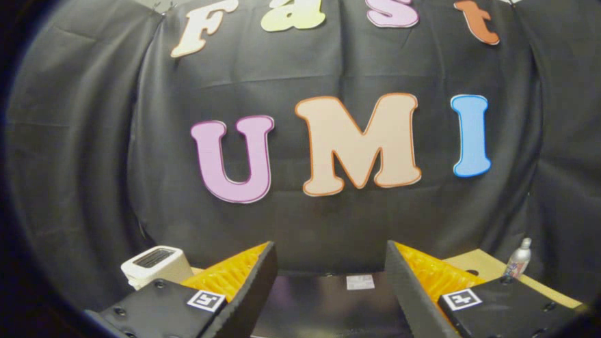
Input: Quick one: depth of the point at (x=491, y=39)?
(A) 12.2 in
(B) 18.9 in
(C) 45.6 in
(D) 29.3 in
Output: B
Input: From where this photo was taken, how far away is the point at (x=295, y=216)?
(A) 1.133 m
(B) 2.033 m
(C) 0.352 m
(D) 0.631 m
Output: D
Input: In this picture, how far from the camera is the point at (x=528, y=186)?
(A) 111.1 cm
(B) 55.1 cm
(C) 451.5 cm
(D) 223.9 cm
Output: B
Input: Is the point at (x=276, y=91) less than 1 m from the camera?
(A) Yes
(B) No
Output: A
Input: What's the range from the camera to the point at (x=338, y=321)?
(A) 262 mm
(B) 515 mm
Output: A
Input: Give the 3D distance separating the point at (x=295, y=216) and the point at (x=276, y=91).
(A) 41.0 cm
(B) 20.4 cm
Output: A
